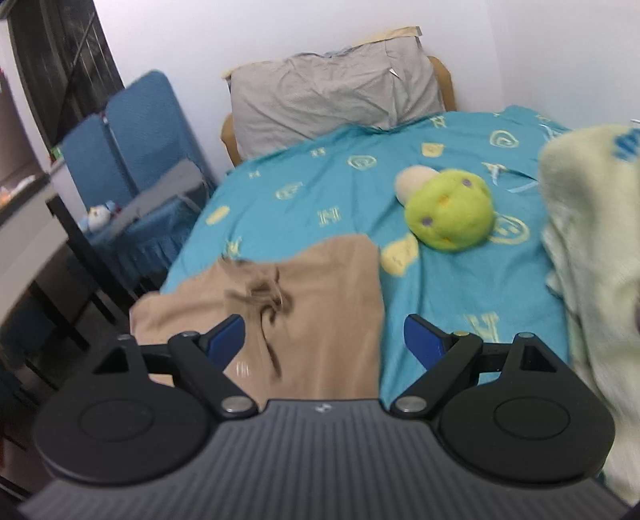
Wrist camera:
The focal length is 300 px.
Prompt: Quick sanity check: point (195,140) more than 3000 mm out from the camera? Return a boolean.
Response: false

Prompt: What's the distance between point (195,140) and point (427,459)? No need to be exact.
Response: 1332 mm

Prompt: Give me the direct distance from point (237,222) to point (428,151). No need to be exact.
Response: 471 mm

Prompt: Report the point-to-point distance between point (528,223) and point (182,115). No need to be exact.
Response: 1252 mm

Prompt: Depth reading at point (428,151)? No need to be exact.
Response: 651 mm

